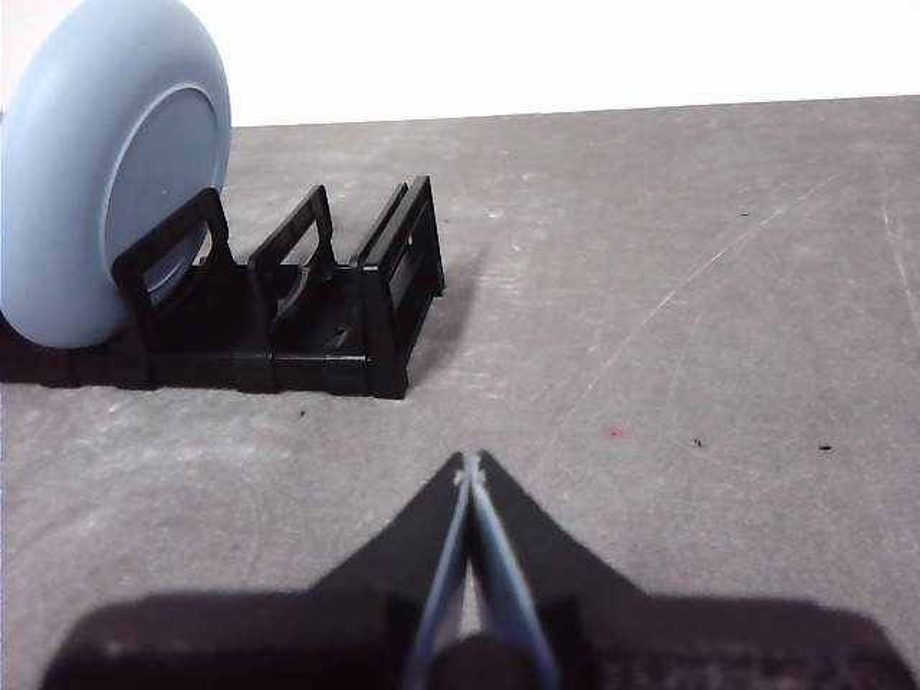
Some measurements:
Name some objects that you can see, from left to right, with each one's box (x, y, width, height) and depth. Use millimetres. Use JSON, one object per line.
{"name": "light blue plate", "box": [0, 0, 230, 348], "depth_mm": 292}
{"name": "black dish rack", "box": [0, 177, 444, 221], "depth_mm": 384}

